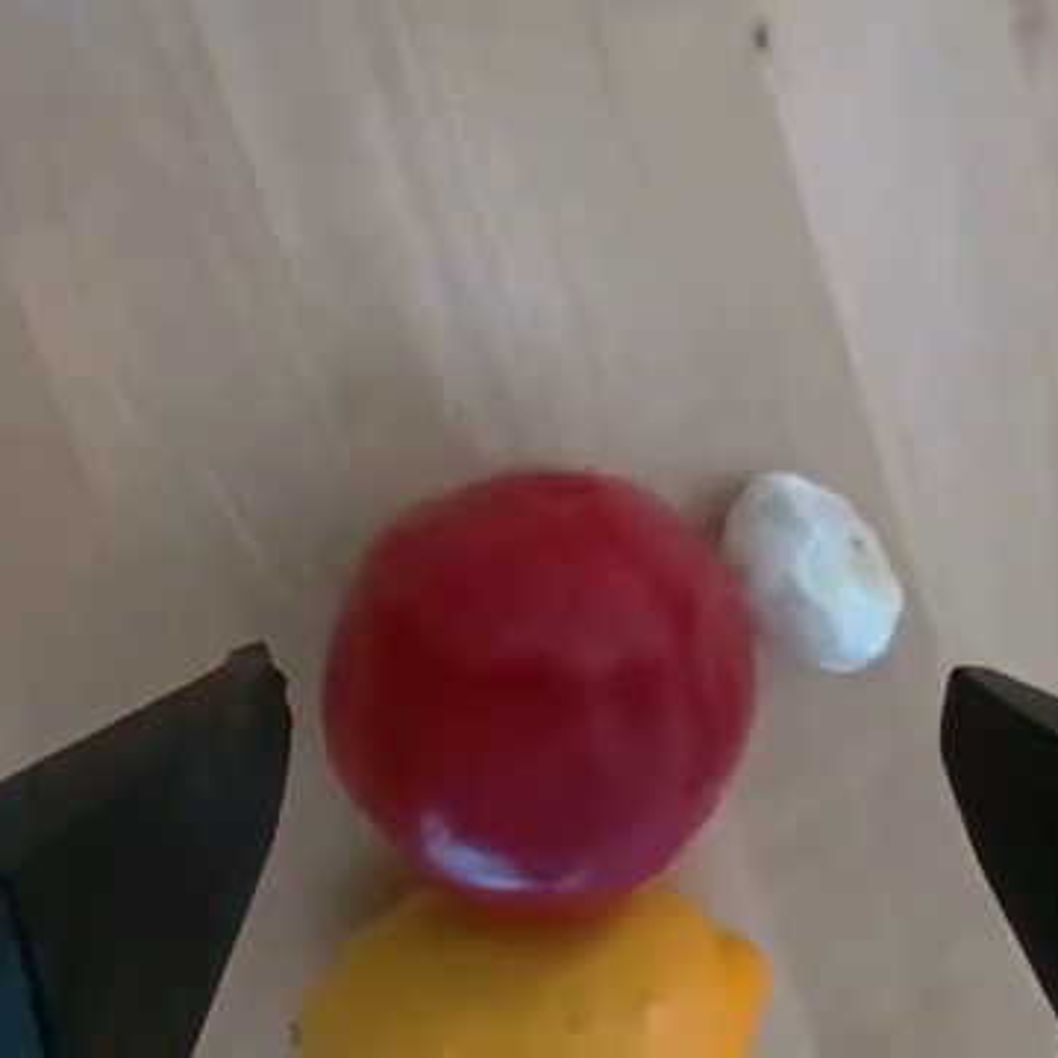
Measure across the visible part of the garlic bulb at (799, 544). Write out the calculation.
Physical size ≈ 3.7 cm
Edges: (765, 474), (862, 669)
Apparent size = sqrt((862 - 765)^2 + (669 - 474)^2) = 218 px
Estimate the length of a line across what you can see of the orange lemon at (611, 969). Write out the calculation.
Physical size ≈ 7.3 cm
Edges: (327, 969), (765, 969)
Apparent size = 765 - 327 = 438 px
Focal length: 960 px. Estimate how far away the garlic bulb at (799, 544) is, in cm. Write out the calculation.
Distance = focal length * physical size / apparent size = 960 * 3.7 / 218 = 16.3 cm
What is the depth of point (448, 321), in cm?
17.0
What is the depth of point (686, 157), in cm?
16.9
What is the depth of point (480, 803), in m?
0.122
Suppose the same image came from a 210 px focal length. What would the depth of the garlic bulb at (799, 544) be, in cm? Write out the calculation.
Distance = focal length * physical size / apparent size = 210 * 3.7 / 218 = 3.6 cm
